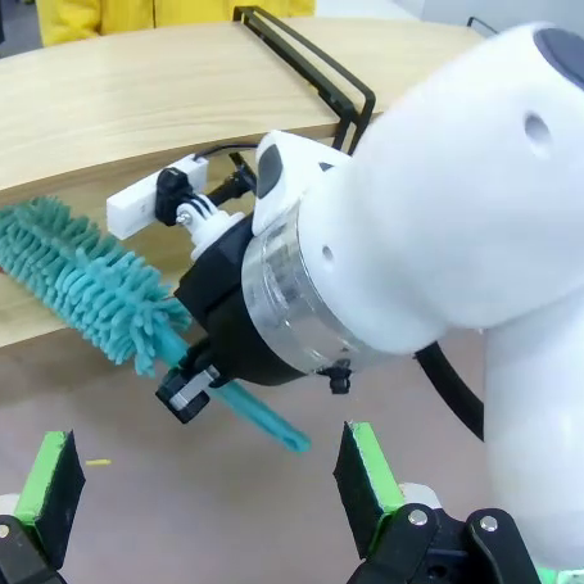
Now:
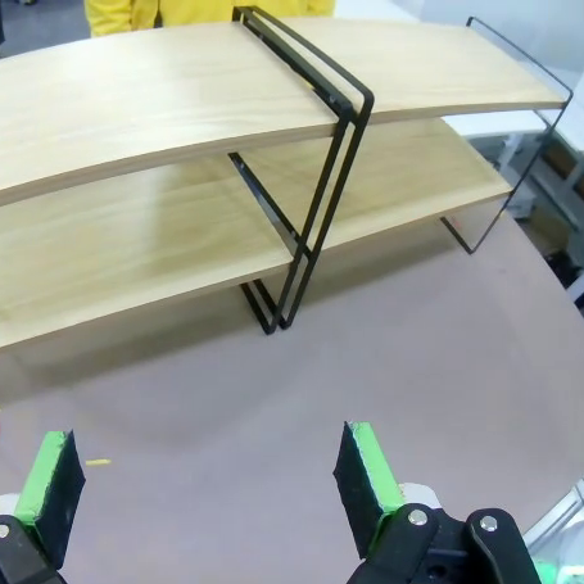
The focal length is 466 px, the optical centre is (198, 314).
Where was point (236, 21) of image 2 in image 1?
[237, 21]
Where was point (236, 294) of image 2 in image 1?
hidden
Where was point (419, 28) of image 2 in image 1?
[420, 29]
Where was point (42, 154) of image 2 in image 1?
[43, 154]
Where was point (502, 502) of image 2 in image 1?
[502, 503]
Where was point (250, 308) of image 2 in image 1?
hidden
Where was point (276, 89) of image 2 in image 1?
[277, 89]
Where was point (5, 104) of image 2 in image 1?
[6, 104]
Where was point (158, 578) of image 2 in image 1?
[158, 579]
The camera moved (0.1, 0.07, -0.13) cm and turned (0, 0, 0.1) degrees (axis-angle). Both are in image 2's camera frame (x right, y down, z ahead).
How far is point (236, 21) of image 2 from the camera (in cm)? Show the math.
Match in image 1: (237, 21)
Lens distortion: too large to triangulate
Depth ~ 41.8 cm
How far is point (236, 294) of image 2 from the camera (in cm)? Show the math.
Match in image 1: hidden, so can't triangulate
Depth ~ 64.9 cm
